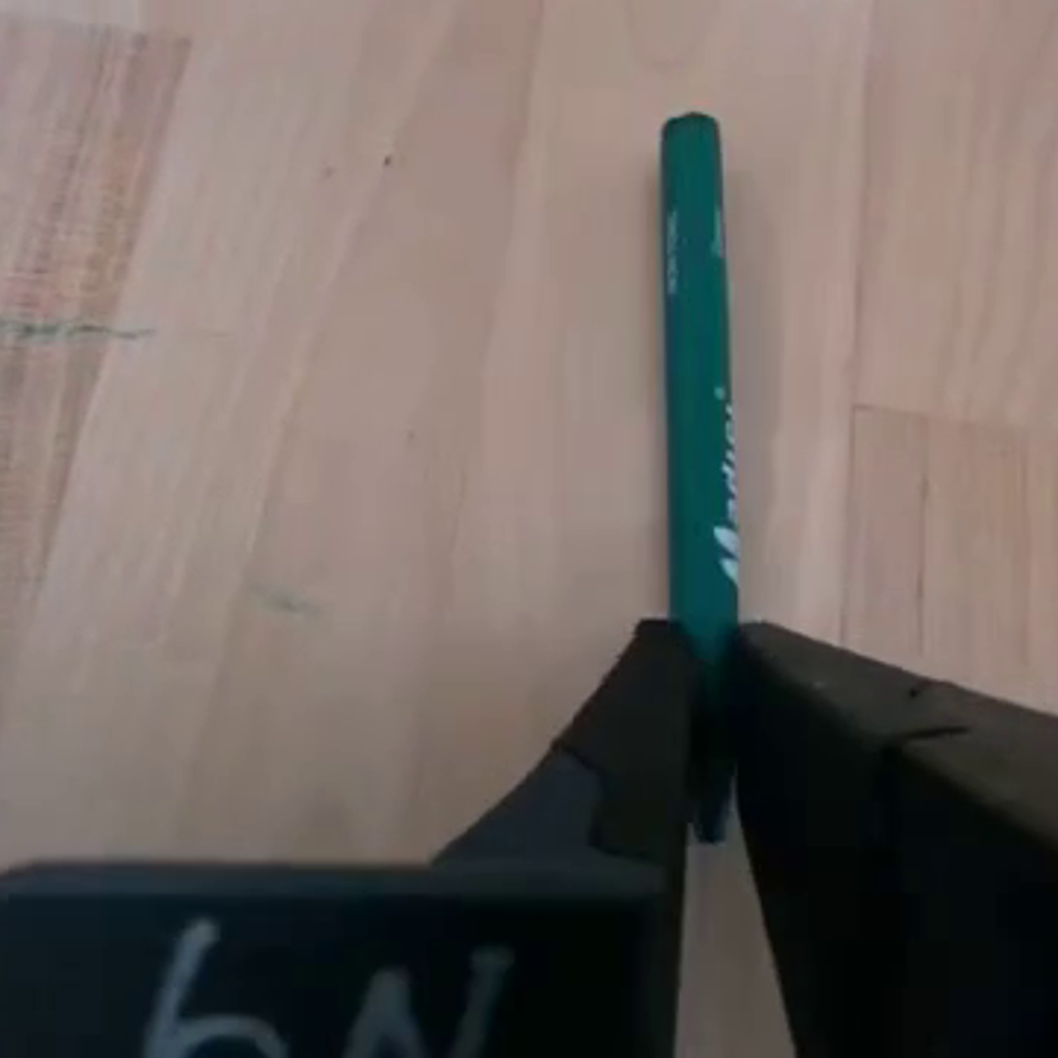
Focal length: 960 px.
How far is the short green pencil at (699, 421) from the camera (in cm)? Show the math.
Actual size ≈ 9.0 cm
Edge pixels: (693, 113), (709, 841)
Size in the image = √((709 - 693)² + (841 - 113)²) = 728 px
Distance from the camera = focal length × actual size / size in the image = 960 × 9.0 / 728 = 11.9 cm
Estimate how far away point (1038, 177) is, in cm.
13.3
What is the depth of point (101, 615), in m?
0.111
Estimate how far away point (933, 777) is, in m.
0.060
